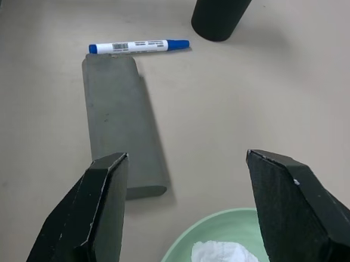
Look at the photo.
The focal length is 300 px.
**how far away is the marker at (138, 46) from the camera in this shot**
It's 11.0 in away.

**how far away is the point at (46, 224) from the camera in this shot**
It's 2.4 in away.

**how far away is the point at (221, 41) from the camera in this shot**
It's 12.8 in away.

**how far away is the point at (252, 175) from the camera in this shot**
It's 3.8 in away.

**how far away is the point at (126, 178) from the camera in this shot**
It's 3.5 in away.

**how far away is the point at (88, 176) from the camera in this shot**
It's 2.8 in away.

